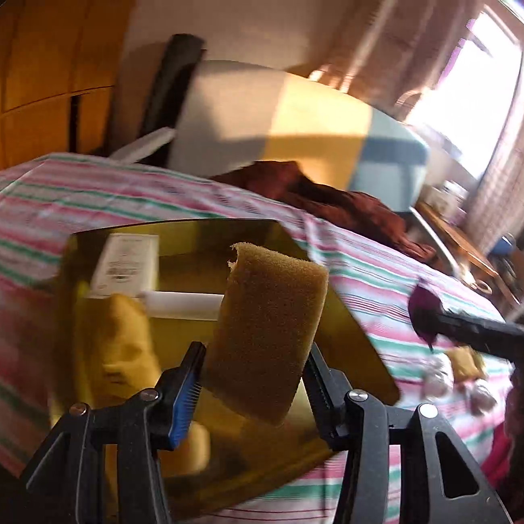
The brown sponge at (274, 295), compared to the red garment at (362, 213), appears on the left side in the image.
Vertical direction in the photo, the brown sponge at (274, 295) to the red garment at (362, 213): up.
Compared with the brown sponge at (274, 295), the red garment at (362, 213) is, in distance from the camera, farther.
